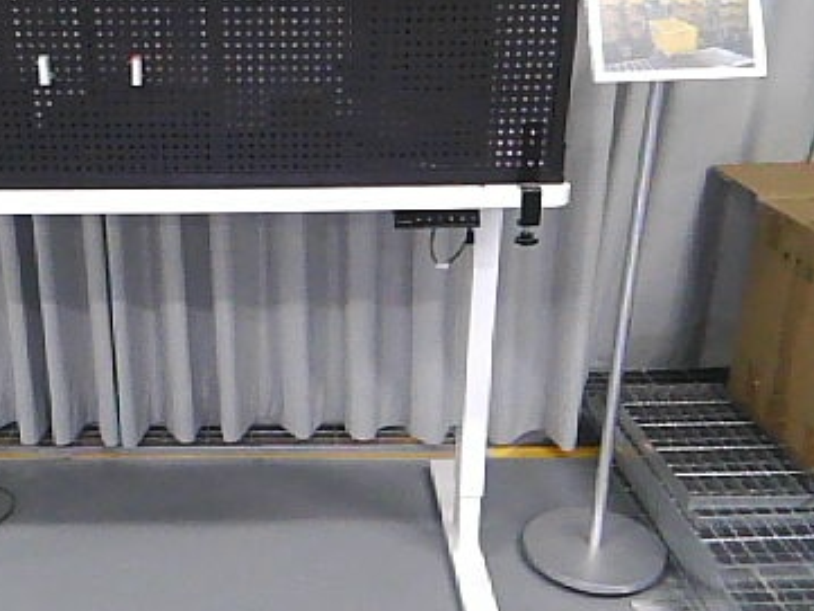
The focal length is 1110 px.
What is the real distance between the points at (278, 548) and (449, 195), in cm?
89.6
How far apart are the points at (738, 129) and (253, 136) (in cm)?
137.3
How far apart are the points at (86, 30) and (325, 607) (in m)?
1.111
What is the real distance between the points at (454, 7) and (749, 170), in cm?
121.1
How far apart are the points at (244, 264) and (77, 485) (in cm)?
61.8
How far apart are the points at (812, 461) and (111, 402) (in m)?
1.472
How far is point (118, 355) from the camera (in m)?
2.452
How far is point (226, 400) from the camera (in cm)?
256.9
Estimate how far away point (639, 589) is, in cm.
215.4
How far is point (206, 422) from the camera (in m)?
2.605
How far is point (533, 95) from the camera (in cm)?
157.0
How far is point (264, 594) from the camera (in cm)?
214.8
